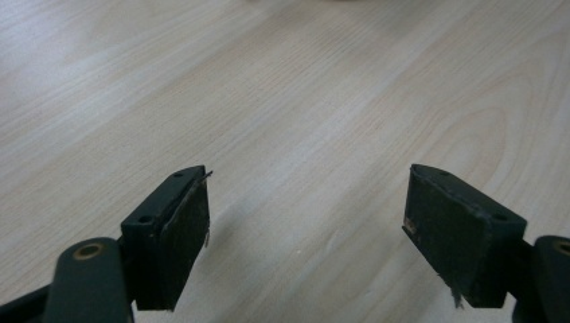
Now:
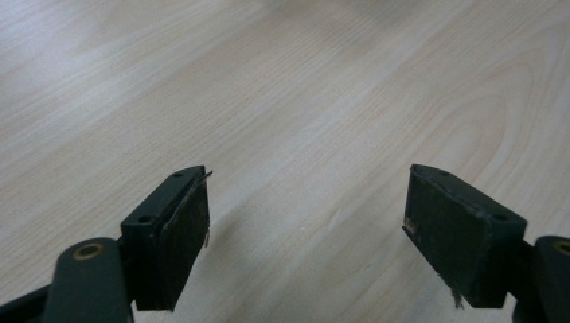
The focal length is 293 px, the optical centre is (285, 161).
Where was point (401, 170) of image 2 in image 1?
[400, 186]
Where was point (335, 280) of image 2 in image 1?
[333, 307]
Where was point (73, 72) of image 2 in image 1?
[58, 84]
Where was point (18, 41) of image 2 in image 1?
[0, 51]
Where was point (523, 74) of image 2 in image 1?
[523, 85]
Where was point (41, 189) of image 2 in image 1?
[22, 211]
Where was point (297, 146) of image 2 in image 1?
[292, 162]
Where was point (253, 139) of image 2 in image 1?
[246, 156]
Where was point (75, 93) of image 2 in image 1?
[61, 107]
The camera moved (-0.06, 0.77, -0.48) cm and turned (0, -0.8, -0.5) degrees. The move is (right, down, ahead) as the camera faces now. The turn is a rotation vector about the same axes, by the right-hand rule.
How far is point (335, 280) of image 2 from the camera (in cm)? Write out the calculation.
Match in image 1: (333, 307)
Lens distortion: small
Corrected for the turn = (333, 307) rotated by (0, 0.8, 0.5) degrees = (336, 308)
Shift in y = 308 - 280 = 28 px
Pixels from centre = 308 - 161 = 147 px
Depth = (focal length * move down - pixels from centre * move ahead) / shift = (293 * 0.77 - 147 * (-0.48)) / 28 = (225.61 - (-70.56)) / 28 = 296.17 / 28 = 10.6 cm
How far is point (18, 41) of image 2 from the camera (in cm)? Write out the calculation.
Match in image 1: (0, 51)
Lens distortion: small
Corrected for the turn = (0, 51) rotated by (0, 0.8, 0.5) degrees = (9, 50)
Shift in x = 9 - 18 = -9 px, too small to triangulate
Estimated depth ≈ 16.6 cm
